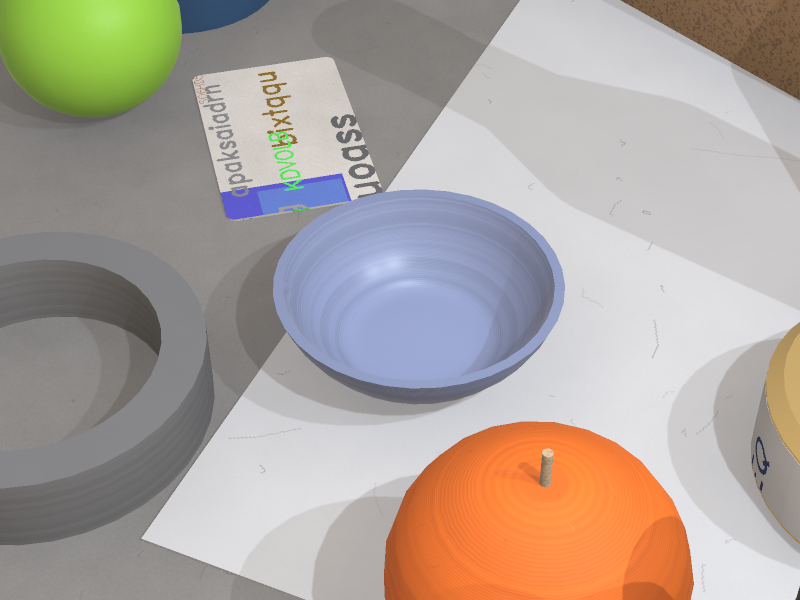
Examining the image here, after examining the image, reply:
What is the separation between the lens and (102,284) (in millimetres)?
455

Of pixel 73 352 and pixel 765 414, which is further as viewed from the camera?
pixel 73 352

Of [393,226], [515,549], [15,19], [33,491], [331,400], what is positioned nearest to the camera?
[515,549]

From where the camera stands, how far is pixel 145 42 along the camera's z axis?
513 mm

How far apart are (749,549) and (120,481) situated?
0.556ft

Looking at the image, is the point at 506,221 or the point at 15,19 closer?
the point at 506,221

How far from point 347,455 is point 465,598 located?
10.8cm

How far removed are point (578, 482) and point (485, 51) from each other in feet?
0.902

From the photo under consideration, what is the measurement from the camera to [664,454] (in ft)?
1.393

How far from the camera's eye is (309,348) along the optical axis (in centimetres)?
41.9

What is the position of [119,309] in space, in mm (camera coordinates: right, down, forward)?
(-86, 3, 459)

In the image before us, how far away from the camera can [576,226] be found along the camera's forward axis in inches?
19.55

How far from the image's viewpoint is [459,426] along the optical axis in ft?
1.420

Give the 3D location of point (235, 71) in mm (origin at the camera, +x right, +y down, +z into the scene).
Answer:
(-62, -86, 563)

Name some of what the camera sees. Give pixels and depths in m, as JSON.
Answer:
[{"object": "card", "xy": [283, 139], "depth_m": 0.533}]

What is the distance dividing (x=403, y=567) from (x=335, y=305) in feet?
0.448

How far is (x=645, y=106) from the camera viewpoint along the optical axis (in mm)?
545

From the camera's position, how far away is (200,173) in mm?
520
